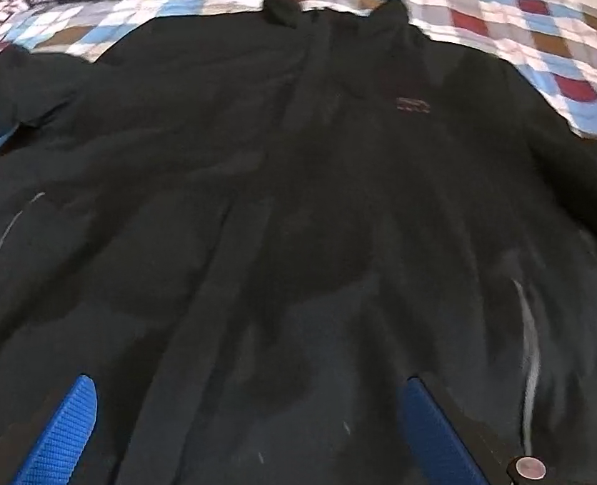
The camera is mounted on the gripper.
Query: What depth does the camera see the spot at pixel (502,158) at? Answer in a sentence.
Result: The spot at pixel (502,158) is at a depth of 13.3 inches.
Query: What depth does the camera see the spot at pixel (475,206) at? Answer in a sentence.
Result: The spot at pixel (475,206) is at a depth of 11.7 inches.
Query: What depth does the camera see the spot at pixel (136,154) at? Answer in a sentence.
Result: The spot at pixel (136,154) is at a depth of 12.7 inches.
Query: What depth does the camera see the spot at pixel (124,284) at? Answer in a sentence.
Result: The spot at pixel (124,284) is at a depth of 9.1 inches.
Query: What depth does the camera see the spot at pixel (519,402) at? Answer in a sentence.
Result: The spot at pixel (519,402) is at a depth of 8.0 inches.
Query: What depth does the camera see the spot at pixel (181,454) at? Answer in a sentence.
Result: The spot at pixel (181,454) is at a depth of 6.8 inches.
